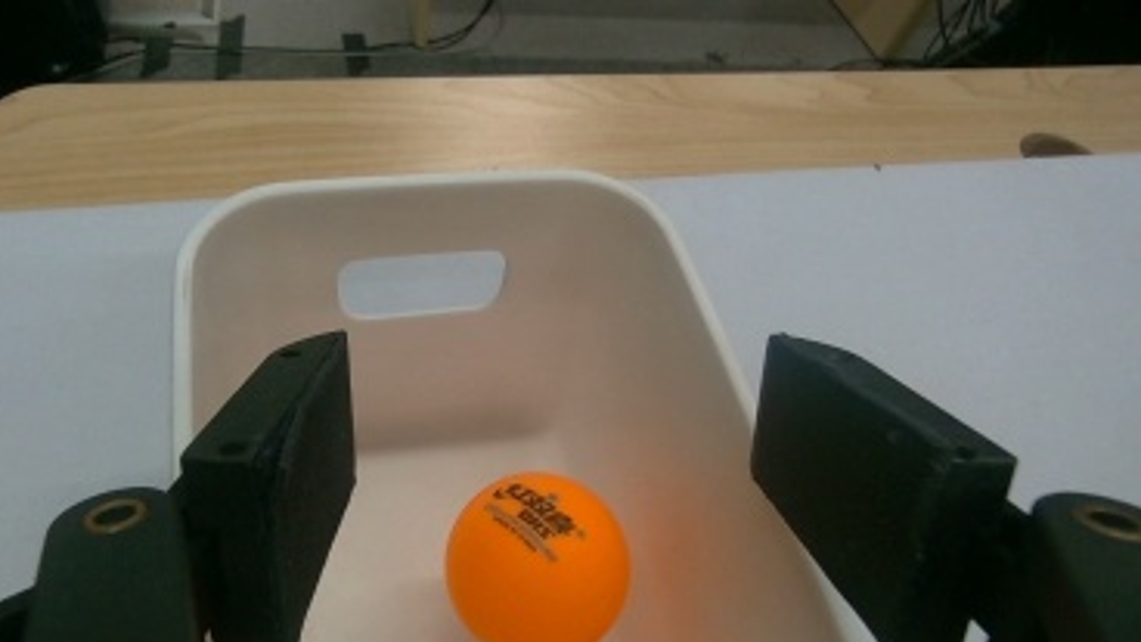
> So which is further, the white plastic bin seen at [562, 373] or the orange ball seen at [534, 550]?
the white plastic bin
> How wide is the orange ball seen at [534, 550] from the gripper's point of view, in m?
0.040 m
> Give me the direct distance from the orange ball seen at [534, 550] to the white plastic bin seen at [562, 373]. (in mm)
66 mm
